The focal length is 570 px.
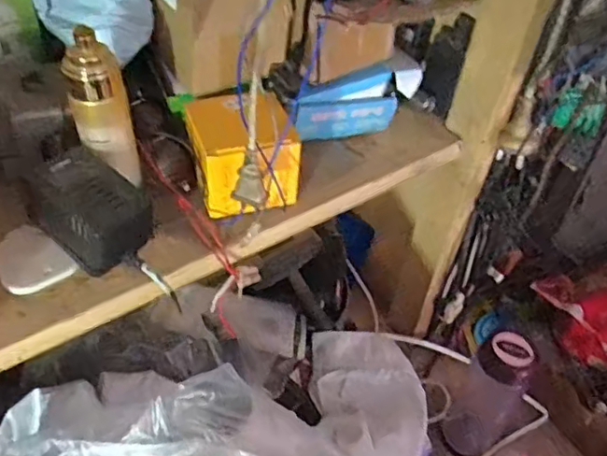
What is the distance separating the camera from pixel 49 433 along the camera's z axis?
1.591ft

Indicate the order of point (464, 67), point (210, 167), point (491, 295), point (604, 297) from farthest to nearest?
point (491, 295), point (604, 297), point (464, 67), point (210, 167)

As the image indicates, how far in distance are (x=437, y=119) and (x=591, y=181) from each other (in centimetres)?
171.4

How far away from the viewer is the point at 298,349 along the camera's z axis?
28.50 inches

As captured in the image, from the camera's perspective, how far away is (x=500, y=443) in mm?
743

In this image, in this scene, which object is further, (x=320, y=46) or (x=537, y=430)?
(x=537, y=430)

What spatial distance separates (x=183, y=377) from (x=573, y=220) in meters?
2.02

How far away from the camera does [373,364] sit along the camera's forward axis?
714mm

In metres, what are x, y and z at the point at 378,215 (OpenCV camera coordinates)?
(0.111, -0.019, 0.837)

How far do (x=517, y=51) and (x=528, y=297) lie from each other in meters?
1.54

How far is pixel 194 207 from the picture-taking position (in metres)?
0.47

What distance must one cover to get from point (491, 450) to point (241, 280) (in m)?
0.46

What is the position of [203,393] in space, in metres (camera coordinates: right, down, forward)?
(-0.083, 0.137, 0.469)

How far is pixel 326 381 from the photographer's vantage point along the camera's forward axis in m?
0.69

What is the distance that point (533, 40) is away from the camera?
1.735 ft

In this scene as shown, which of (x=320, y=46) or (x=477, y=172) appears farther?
(x=477, y=172)

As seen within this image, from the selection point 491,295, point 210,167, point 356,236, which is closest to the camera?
point 210,167

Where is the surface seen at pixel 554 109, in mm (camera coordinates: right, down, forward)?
(262, -124, 594)

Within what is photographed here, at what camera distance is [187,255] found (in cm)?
46.9

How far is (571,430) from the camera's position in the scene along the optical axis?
1.72 meters

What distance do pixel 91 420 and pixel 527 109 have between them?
509mm

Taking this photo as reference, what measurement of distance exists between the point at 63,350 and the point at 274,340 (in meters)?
0.25

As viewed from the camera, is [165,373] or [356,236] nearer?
[165,373]
